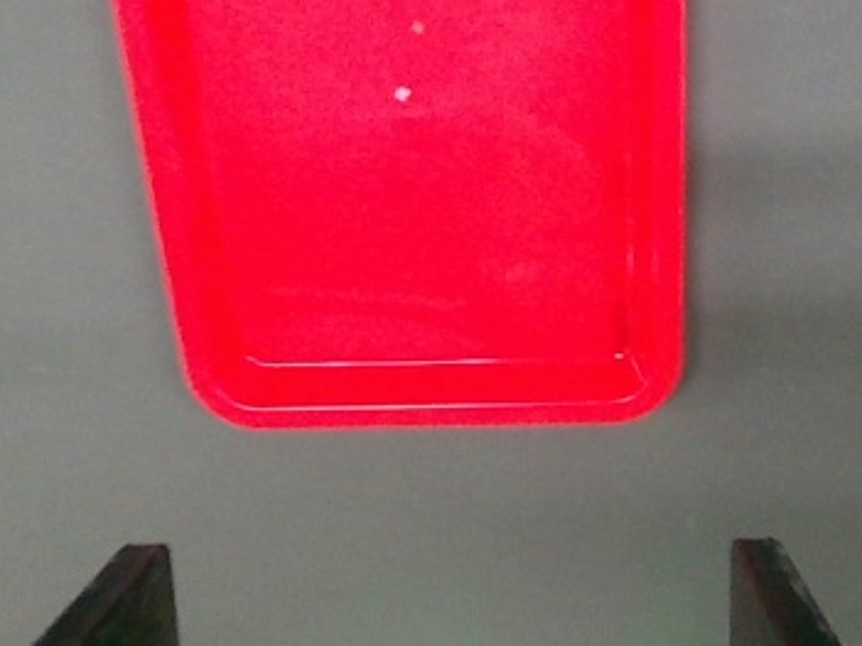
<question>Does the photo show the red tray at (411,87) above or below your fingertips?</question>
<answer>above</answer>
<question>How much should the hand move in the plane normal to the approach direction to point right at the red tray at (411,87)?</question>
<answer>4.3 cm left, then 11.3 cm up</answer>
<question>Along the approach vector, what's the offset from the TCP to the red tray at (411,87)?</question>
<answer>32.5 cm</answer>
